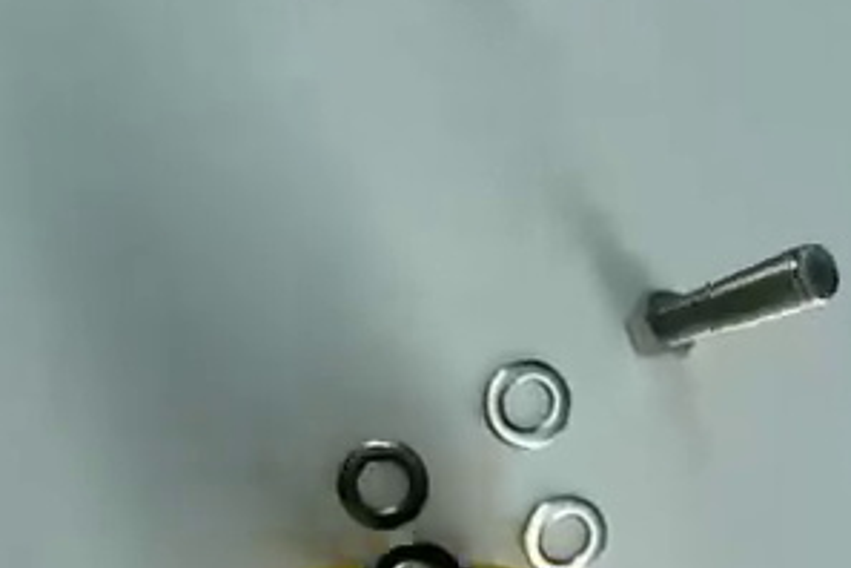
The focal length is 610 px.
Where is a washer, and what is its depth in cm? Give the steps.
Location: (520, 374)
Edges: (527, 360), (527, 448)
Span in the image = 448 - 360 = 88 px
Real span ~ 1.9 cm
Depth = focal length * real span / span in the image = 610 * 1.9 / 88 = 13.2 cm
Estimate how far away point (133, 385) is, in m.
0.13
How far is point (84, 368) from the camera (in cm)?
13.0
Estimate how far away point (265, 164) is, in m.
0.14
